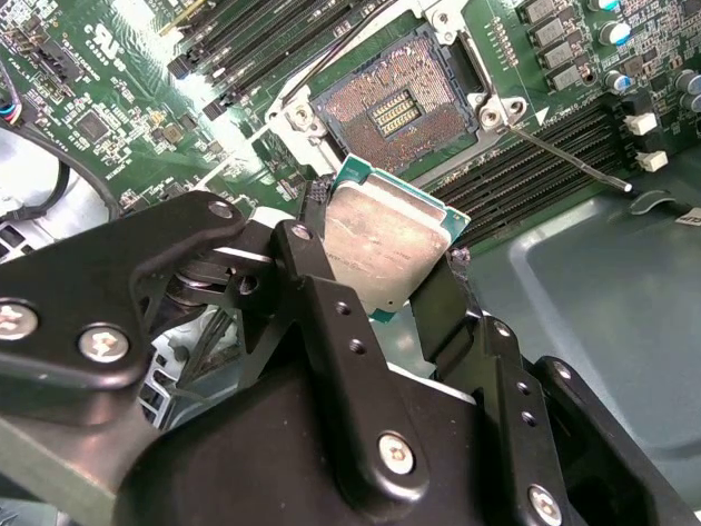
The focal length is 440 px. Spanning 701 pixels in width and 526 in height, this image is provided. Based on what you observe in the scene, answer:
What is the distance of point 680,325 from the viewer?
159mm

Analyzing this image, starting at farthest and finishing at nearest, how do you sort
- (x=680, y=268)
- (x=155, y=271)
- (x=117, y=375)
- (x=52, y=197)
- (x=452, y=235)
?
(x=52, y=197)
(x=680, y=268)
(x=452, y=235)
(x=155, y=271)
(x=117, y=375)

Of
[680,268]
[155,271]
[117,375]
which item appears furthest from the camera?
[680,268]

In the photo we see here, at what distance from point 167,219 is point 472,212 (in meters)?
0.17

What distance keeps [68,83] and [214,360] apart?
187 mm

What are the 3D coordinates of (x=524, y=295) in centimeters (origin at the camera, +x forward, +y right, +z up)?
(20.6, 8.1, -1.5)

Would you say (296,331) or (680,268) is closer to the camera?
(296,331)

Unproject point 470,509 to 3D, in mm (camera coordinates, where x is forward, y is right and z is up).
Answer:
(70, 19, -39)

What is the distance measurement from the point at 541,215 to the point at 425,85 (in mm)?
92

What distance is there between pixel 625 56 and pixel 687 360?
12.7 cm

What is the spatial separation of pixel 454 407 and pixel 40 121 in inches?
8.64

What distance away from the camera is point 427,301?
151 millimetres

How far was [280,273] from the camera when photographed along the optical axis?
11.1 centimetres

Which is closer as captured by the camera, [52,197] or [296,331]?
[296,331]

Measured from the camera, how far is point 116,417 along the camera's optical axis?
0.06m

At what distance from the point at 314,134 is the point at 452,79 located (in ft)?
0.21

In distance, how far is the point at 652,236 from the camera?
19.2 cm

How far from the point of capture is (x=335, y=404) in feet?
0.23

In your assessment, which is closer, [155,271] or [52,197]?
[155,271]

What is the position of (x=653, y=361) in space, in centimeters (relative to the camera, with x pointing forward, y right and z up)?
(15.5, 10.7, -3.5)

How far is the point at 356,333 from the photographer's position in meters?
0.09

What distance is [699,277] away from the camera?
16.8cm

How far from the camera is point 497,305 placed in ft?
0.68
